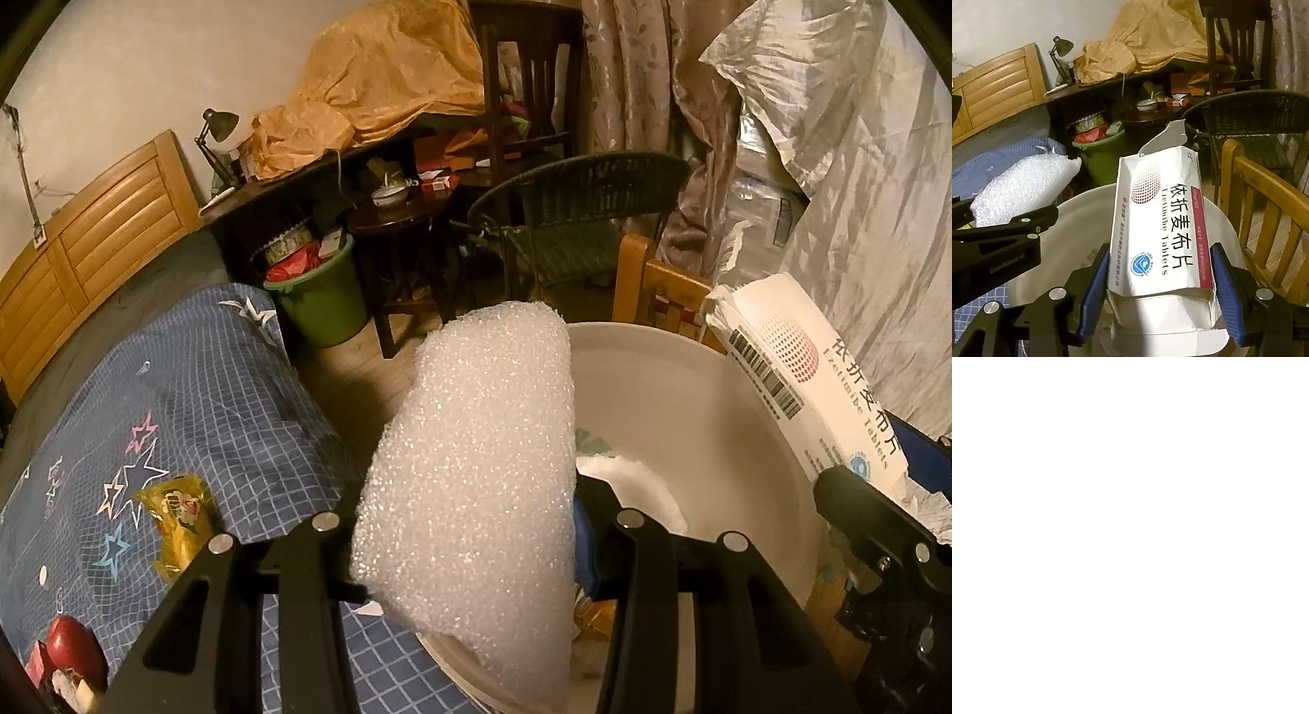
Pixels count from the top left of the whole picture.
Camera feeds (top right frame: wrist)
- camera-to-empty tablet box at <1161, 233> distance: 10.8 centimetres.
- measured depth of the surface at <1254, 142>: 99.6 centimetres.
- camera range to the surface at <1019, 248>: 11.3 centimetres.
